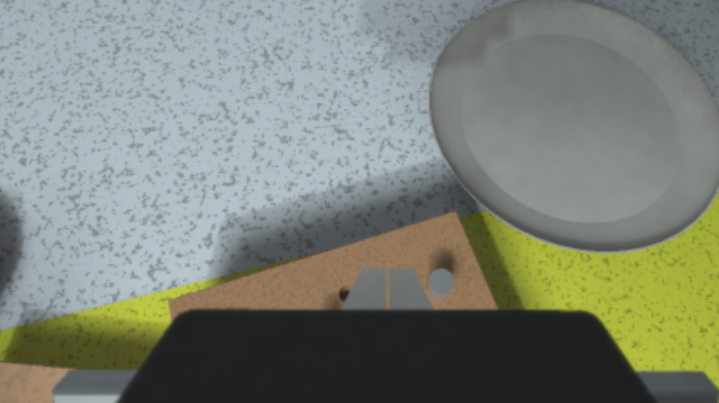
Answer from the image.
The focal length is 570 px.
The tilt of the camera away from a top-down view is 24°.
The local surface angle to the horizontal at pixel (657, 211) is 18°.
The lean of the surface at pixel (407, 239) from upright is 90°.
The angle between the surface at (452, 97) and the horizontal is 19°.
